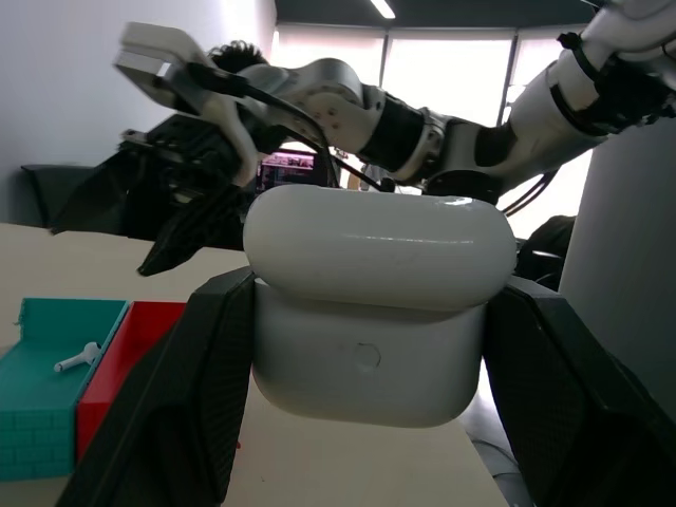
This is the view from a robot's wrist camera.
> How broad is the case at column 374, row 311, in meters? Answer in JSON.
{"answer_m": 0.048}
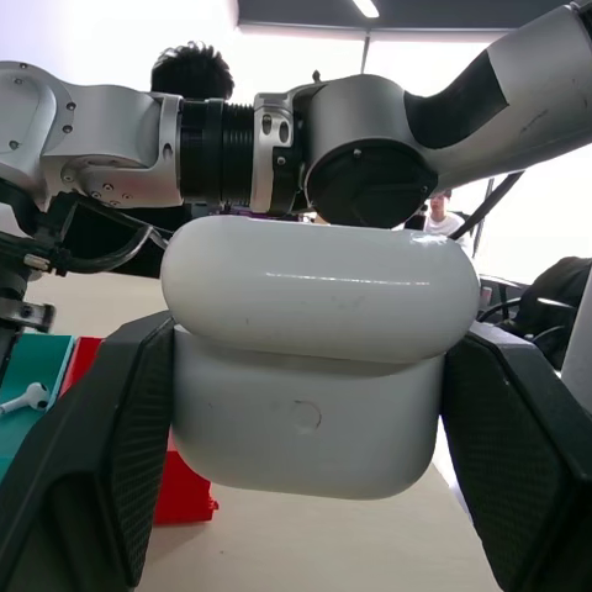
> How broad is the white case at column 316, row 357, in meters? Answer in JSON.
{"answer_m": 0.047}
